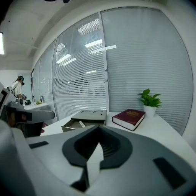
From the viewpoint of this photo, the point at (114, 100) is 21.8 in away.
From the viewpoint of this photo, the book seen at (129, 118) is 12.3 in away.
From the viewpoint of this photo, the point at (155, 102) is 12.4 in away.
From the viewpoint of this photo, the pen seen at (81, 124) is 13.7 in away.
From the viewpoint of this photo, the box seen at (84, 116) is 15.2 in away.
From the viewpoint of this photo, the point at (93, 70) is 23.4 in away.
